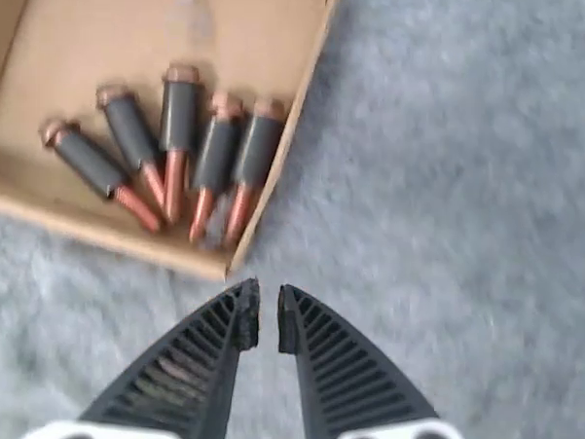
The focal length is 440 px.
Relative to the camera, the spot at pixel x=306, y=330 sits at a depth of 4 inches.
Relative to the camera, the matt cardboard box near x=99, y=39 sits at a depth of 9 inches.
Relative to the camera, the spot at pixel x=174, y=186 sits at a depth of 8 inches.
Relative to the camera, the spot at pixel x=68, y=267 sits at a depth of 9 inches.
Relative to the camera, the spot at pixel x=499, y=61 sits at a depth of 9 inches.
